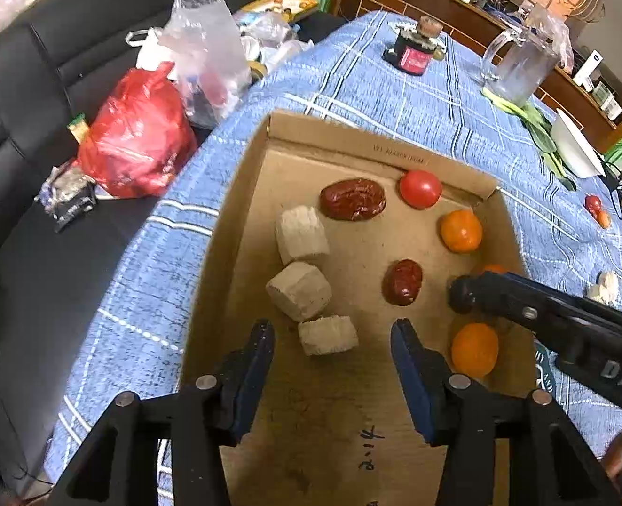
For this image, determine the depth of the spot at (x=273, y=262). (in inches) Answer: 7 inches
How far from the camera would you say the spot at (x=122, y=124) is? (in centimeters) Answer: 40 centimeters
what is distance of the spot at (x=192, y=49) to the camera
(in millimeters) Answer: 452 millimeters
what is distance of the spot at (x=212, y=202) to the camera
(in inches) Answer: 7 inches
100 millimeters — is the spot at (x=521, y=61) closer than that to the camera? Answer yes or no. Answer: no
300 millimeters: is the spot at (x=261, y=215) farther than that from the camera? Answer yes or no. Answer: no
